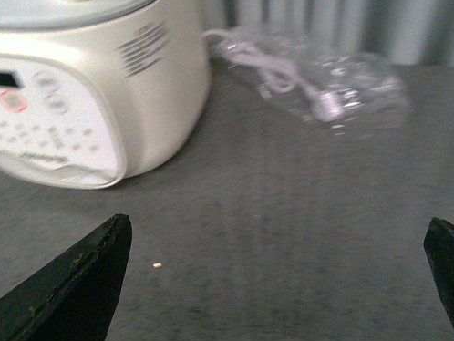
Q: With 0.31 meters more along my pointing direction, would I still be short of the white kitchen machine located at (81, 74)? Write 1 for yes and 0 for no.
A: 0
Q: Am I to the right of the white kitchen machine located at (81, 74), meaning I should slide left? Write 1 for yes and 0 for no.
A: 1
